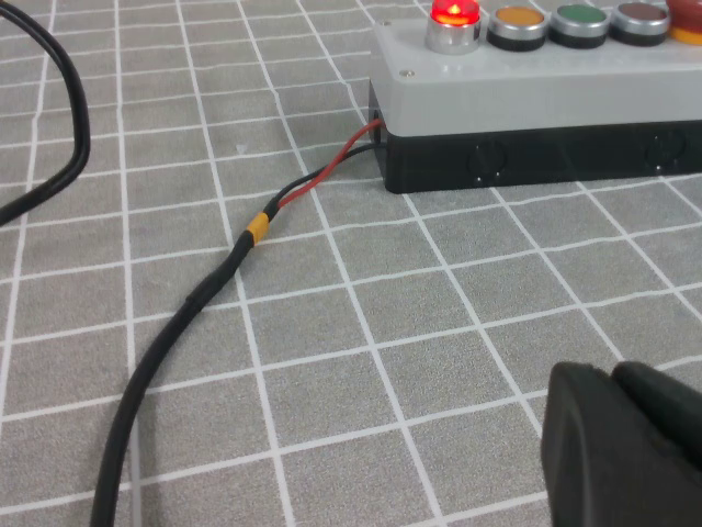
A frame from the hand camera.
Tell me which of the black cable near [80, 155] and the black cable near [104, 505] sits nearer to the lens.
The black cable near [104, 505]

